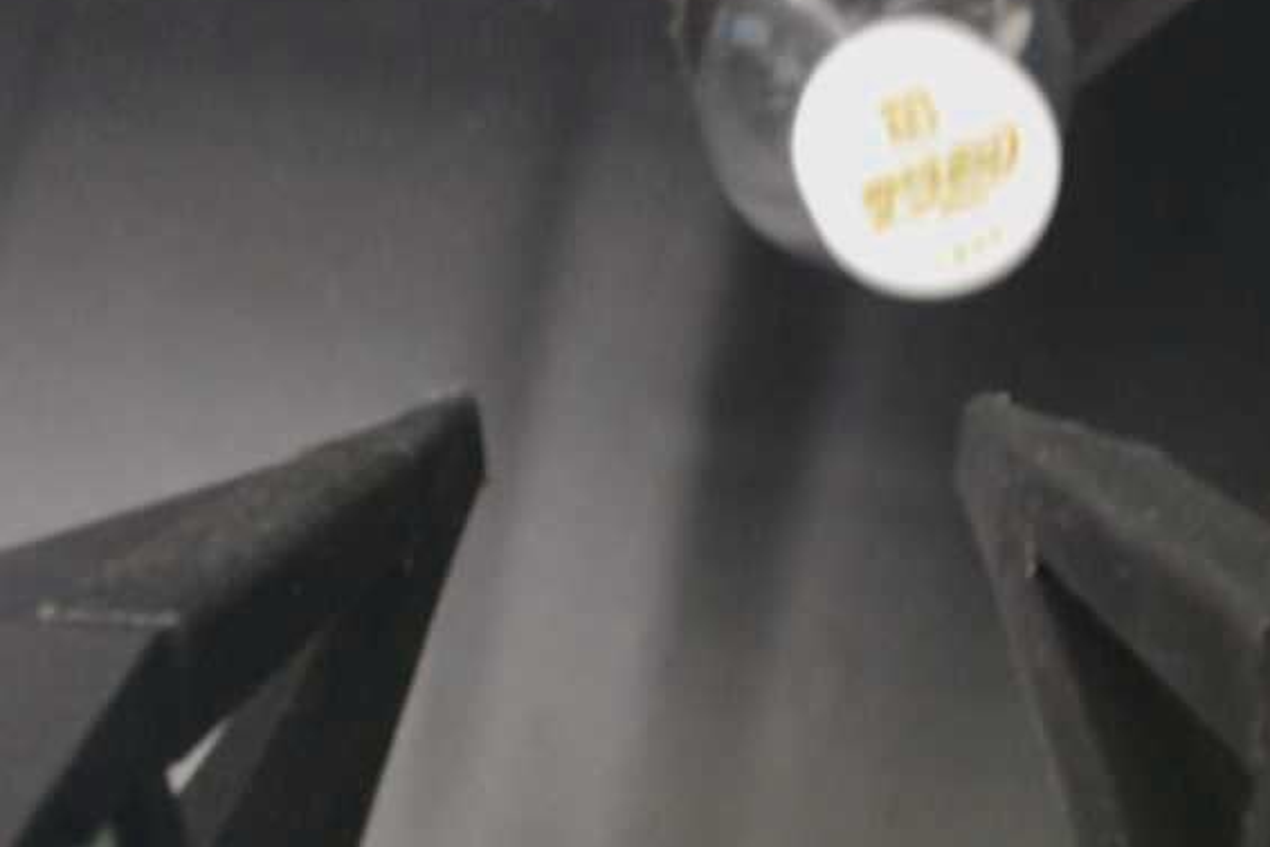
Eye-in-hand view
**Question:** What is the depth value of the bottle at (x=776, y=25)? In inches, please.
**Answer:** 9.5 in

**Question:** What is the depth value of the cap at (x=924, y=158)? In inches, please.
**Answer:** 7.1 in

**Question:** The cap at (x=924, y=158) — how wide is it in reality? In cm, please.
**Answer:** 3.2 cm

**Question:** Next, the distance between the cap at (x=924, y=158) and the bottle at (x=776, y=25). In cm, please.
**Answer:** 7.1 cm

